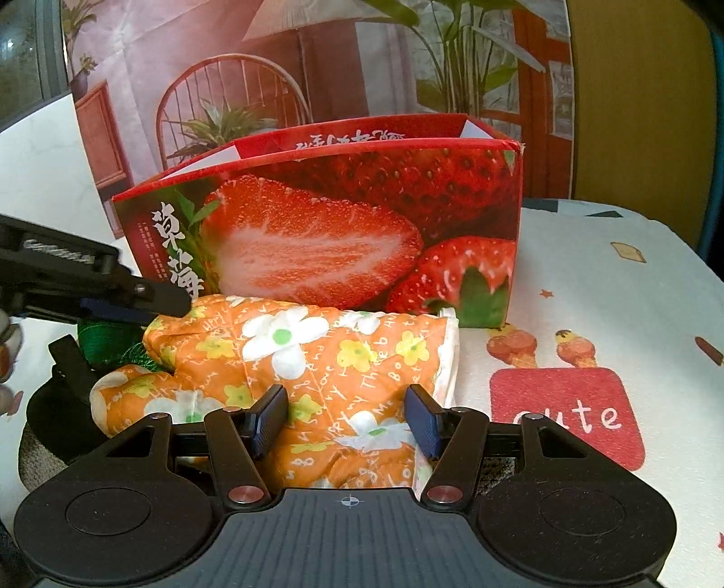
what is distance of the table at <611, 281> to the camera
Looks like 24.0 centimetres.
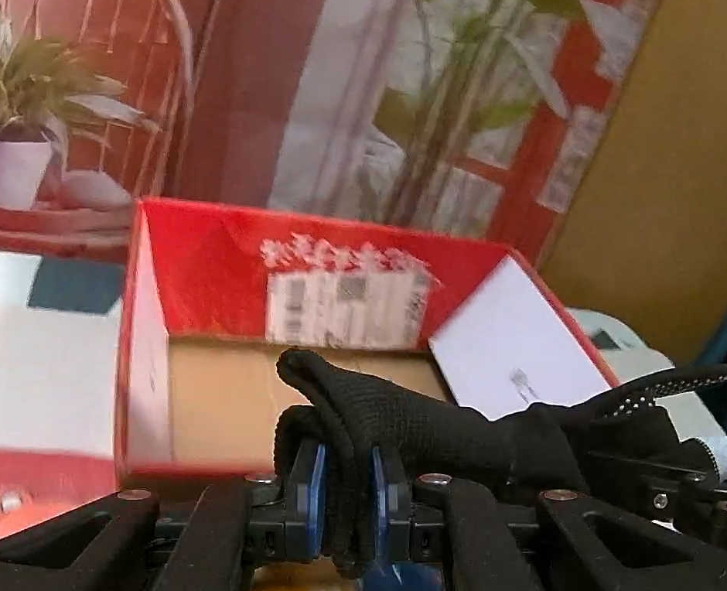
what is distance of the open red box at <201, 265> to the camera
Looks like 40.5 centimetres.
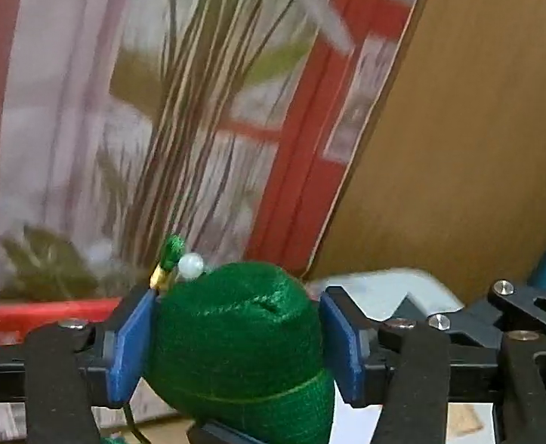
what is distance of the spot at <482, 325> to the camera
Looks like 14.1 centimetres.
